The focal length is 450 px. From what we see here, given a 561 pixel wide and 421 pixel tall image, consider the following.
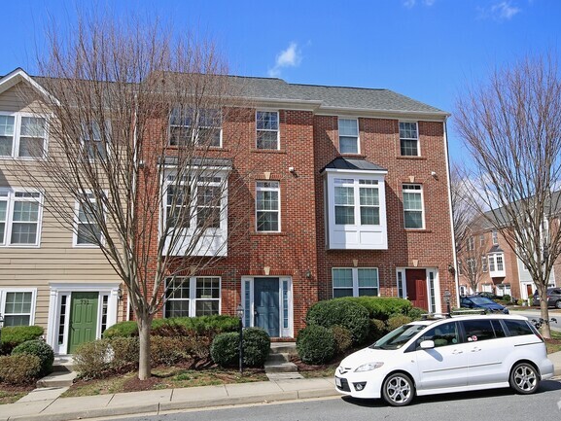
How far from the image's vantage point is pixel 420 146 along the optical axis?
60.1 feet

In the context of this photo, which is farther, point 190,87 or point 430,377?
point 190,87

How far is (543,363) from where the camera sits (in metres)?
9.09

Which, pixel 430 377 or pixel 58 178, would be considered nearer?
pixel 430 377

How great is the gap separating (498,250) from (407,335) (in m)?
45.8

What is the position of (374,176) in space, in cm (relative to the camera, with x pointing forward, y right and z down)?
(1685, 353, -128)

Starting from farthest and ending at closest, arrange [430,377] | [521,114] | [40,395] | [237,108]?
[521,114], [237,108], [40,395], [430,377]

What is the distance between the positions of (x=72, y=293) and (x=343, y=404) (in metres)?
9.98

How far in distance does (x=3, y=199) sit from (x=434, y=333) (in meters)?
13.7

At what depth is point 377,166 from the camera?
17.3 meters

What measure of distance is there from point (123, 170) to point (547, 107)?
1309 centimetres

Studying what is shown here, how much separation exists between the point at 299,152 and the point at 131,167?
24.9 feet

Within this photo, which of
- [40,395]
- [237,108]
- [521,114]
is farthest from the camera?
[521,114]

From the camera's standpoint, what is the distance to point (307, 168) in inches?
643

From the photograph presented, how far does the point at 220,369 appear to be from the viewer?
11797mm

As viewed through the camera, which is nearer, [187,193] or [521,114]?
[187,193]

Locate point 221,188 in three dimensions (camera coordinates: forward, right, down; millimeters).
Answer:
(11782, -1571, -593)

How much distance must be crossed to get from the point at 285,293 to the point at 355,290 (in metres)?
2.77

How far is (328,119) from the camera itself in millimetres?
17636

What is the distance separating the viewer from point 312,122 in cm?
1680

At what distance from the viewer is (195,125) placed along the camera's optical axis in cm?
1053

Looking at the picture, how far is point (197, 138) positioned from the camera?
10668 millimetres

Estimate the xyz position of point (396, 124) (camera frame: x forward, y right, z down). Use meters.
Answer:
(18.21, 4.68, -3.46)
